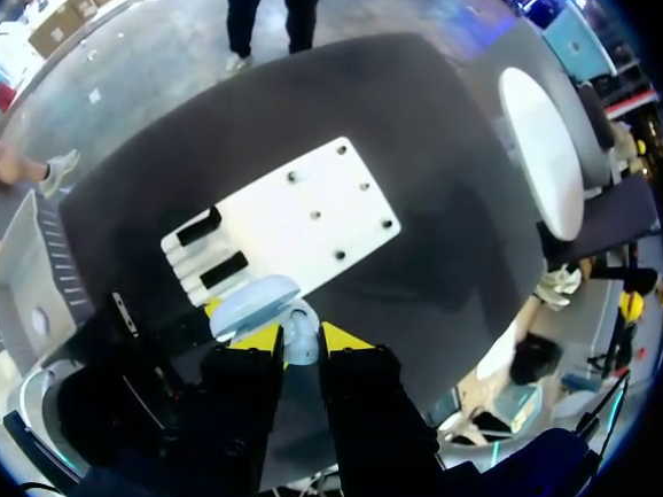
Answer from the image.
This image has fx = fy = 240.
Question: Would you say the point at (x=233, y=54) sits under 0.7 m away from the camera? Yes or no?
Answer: No

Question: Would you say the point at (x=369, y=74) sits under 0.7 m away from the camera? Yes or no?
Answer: Yes

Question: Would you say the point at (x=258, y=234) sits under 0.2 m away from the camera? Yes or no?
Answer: No

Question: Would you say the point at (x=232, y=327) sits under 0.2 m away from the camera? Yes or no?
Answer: Yes

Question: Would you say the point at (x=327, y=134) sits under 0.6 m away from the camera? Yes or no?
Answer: Yes

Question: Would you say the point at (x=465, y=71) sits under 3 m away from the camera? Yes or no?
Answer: Yes

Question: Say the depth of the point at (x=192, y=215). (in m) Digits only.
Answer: 0.279

